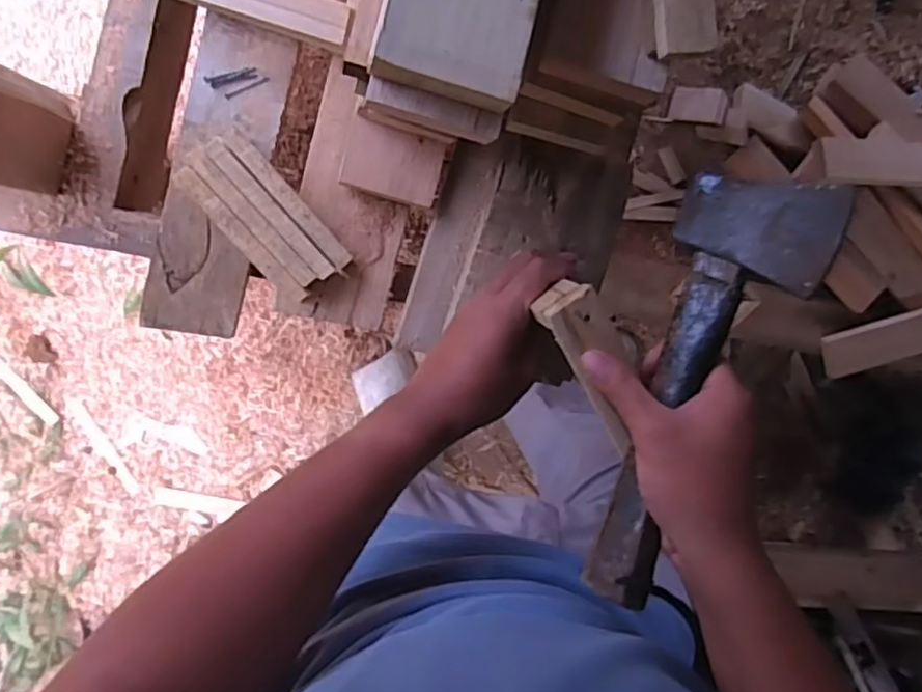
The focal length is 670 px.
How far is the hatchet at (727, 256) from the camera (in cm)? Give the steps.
Edge pixels: (804, 184), (598, 594)
Real size ≈ 29.5 cm
Size in the image = sqrt((804 - 598)^2 + (594 - 184)^2) = 459 px
Depth = focal length * real size / size in the image = 670 * 29.5 / 459 = 43.1 cm
